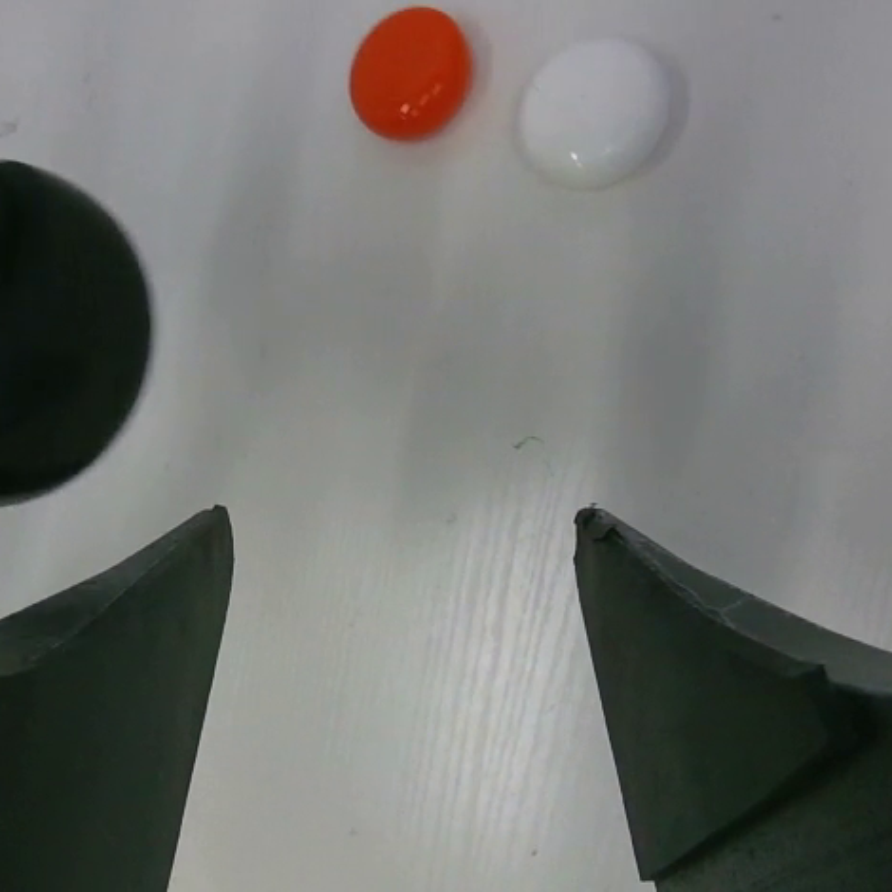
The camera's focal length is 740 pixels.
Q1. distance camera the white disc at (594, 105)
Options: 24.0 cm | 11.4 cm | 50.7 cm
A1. 24.0 cm

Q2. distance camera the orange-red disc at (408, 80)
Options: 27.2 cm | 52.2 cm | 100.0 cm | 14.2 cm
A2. 27.2 cm

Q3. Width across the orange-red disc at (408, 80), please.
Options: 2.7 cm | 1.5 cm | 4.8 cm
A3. 4.8 cm

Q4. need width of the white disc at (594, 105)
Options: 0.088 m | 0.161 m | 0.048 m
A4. 0.048 m

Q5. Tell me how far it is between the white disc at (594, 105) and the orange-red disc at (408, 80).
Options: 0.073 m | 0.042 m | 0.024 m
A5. 0.073 m

